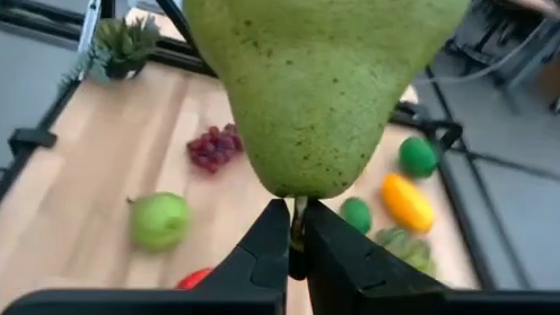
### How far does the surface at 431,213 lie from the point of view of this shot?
624 millimetres.

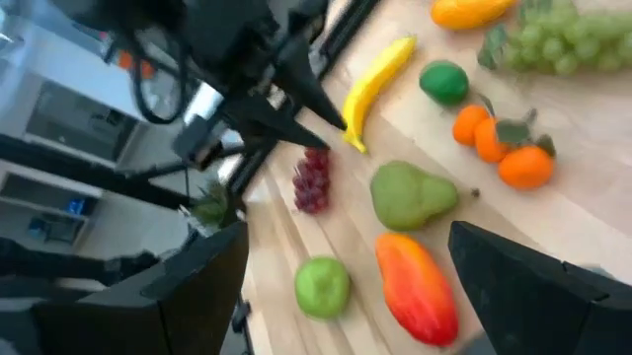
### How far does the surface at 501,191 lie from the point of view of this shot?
325 millimetres.

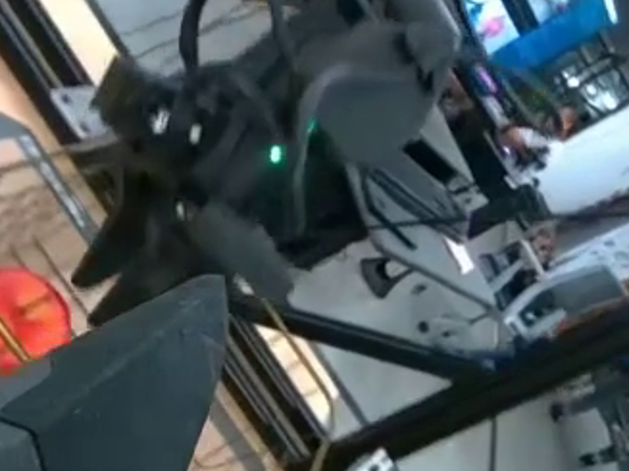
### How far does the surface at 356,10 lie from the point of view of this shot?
337 millimetres.

